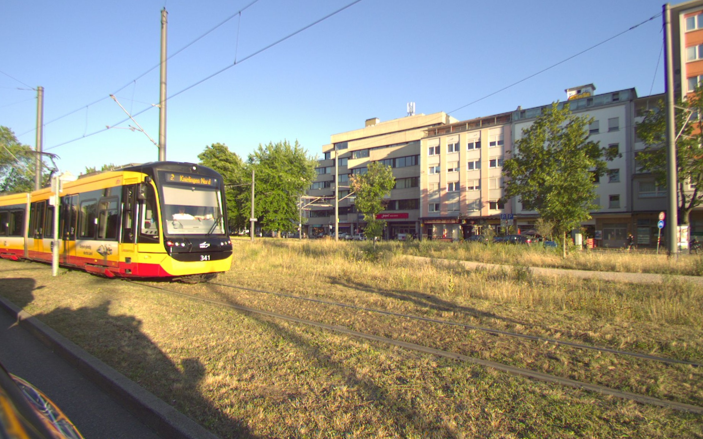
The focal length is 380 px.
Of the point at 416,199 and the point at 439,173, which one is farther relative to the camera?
the point at 416,199

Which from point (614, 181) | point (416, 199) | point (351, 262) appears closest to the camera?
point (351, 262)

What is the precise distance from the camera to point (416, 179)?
226 feet

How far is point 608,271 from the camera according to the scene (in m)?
14.2

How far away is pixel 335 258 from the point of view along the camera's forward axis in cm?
1797

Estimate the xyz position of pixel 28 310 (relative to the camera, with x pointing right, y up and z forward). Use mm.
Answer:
(-5565, -1532, 6472)

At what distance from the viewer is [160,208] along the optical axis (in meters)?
12.0

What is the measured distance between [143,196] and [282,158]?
49.9 meters

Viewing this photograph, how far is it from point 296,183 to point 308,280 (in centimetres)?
4740

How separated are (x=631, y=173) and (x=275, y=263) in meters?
44.1

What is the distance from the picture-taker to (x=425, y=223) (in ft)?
198

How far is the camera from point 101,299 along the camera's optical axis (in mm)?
7778

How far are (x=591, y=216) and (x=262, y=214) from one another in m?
58.2

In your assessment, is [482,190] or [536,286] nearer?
[536,286]

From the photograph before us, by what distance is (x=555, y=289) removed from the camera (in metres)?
10.0

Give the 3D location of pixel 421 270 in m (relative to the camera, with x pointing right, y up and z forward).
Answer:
(2.39, -1.71, 13.08)

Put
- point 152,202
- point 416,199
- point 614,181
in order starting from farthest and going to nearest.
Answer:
point 416,199
point 614,181
point 152,202

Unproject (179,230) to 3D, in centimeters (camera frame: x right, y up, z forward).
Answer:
(-479, -30, 1053)

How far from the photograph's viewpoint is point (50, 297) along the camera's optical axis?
7936 millimetres

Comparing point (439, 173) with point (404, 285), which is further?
point (439, 173)

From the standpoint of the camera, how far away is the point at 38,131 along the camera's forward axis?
84.3 ft

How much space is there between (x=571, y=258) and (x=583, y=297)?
9068 mm

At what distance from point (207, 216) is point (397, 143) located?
68.0 metres
